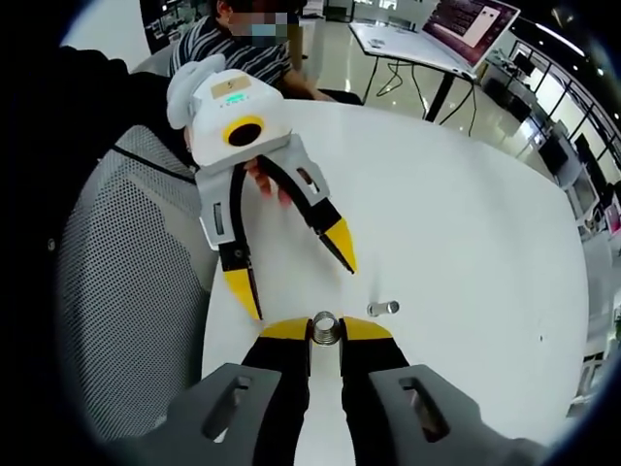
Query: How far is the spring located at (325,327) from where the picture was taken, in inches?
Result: approximately 4.7 inches
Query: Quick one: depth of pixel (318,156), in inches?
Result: approximately 12.2 inches
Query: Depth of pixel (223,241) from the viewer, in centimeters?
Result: approximately 15.0 centimeters
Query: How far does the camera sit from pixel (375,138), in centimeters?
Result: approximately 33.8 centimeters
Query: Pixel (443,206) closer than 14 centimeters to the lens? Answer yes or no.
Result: no
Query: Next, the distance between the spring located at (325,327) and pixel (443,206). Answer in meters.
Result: approximately 0.274 meters
